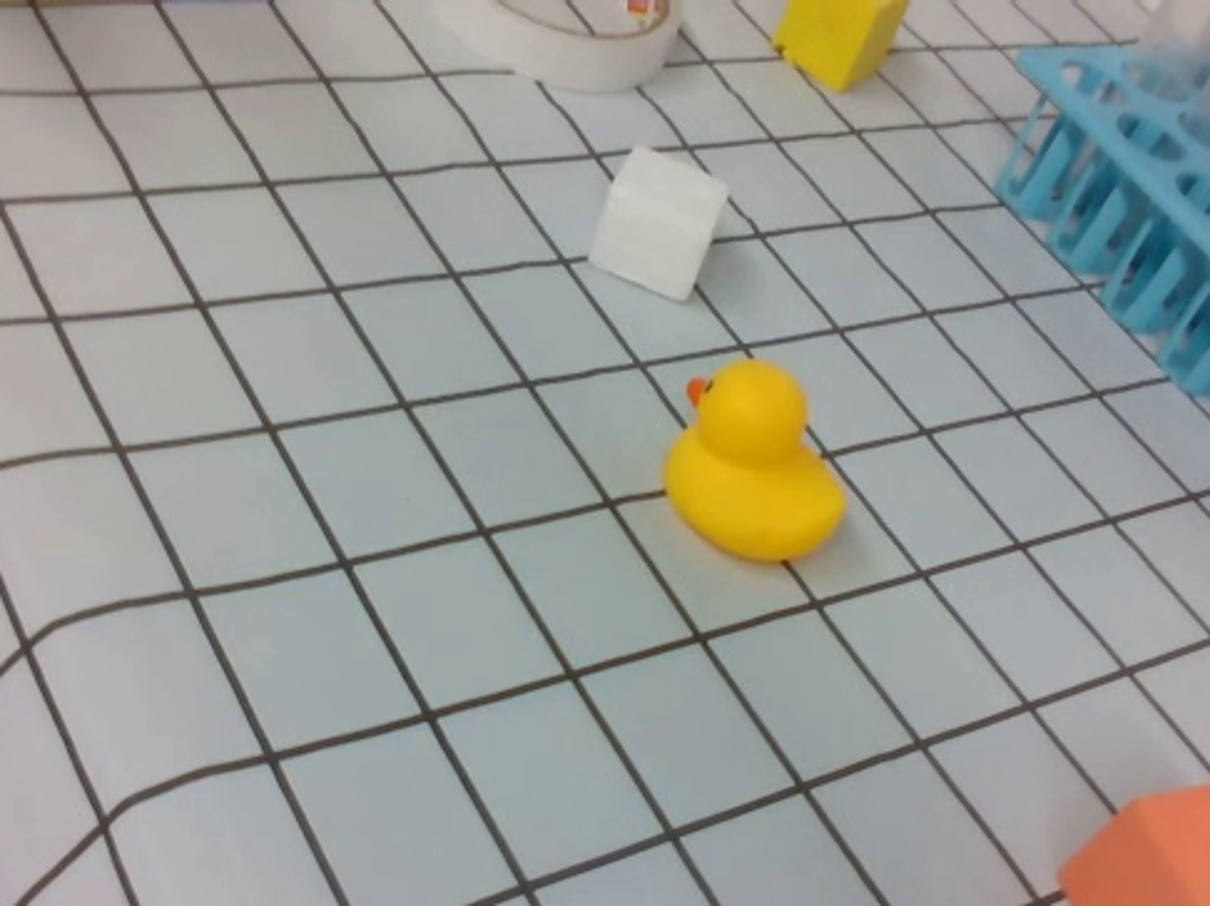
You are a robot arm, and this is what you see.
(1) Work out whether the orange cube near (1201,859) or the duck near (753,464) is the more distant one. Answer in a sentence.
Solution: Of the two, the orange cube near (1201,859) and the duck near (753,464), the farther is the duck.
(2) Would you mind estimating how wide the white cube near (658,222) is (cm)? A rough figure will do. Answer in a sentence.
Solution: For the white cube near (658,222), the width is 3 centimetres.
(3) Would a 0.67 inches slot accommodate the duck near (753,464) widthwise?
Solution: no
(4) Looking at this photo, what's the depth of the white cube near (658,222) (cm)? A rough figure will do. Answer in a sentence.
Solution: The distance from the camera to the white cube near (658,222) is 46 centimetres.
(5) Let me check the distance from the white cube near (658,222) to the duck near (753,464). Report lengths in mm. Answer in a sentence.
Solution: In the real scene, the white cube near (658,222) and the duck near (753,464) are separated by 103 millimetres, point to point.
